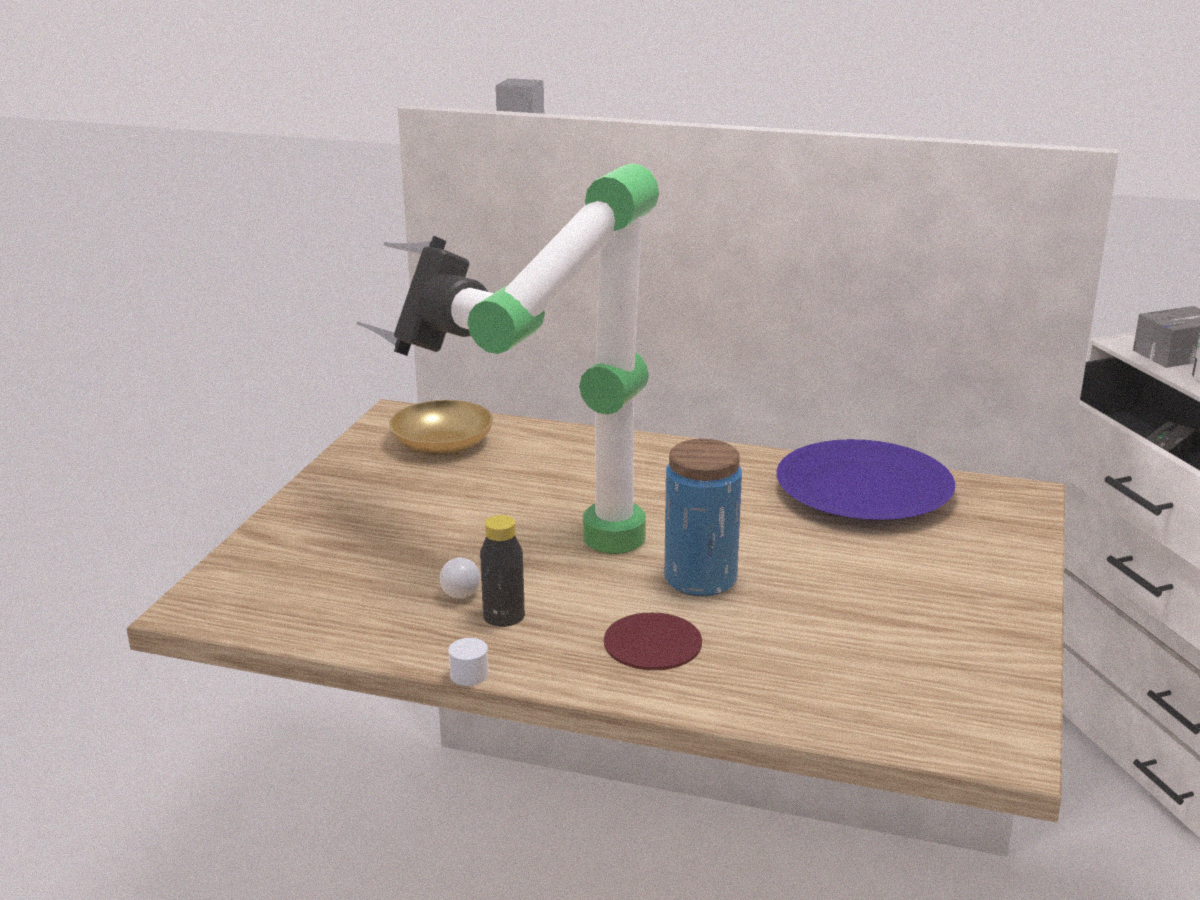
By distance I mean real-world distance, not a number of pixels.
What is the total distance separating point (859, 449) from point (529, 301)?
0.571m

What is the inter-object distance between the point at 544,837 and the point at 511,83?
209.1cm

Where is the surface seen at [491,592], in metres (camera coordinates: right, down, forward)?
(-0.110, 0.144, 1.399)

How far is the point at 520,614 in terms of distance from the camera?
1.419 metres

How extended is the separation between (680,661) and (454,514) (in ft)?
1.306

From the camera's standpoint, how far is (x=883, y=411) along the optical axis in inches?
73.91

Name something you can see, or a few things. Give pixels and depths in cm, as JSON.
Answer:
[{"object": "plate", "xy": [865, 479], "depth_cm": 169.8}, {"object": "cylinder", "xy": [468, 661], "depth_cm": 131.0}]

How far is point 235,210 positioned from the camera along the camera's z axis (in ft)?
17.550

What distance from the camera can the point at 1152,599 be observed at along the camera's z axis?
197.4 centimetres

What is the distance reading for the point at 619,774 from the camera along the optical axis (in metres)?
2.282

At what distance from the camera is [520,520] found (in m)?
1.617

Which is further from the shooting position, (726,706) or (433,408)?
(433,408)

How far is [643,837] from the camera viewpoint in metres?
2.166

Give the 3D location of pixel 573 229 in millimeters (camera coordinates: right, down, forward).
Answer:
(-26, -218, 1373)

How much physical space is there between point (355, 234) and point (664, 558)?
380.9 centimetres

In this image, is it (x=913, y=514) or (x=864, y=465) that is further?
(x=864, y=465)

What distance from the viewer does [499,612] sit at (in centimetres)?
140.6

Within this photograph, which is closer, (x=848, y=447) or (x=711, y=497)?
(x=711, y=497)
